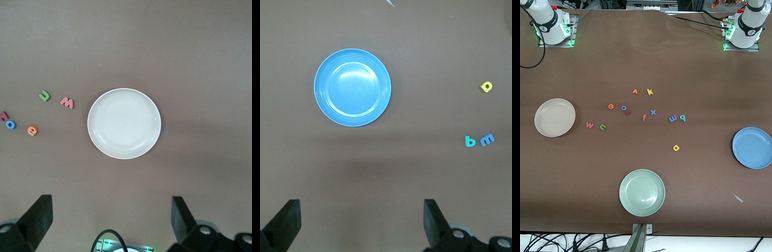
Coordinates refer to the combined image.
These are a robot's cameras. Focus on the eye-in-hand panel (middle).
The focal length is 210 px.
Input: With 100 cm more along my pointing direction, would I still be short of the blue plate at (353, 87)?
A. Yes B. No
Output: B. No
Input: In which direction and by how much should the end effector translate sideways to align with the blue plate at (353, 87)?
A. left: 5.0 cm B. right: 5.0 cm
Output: A. left: 5.0 cm
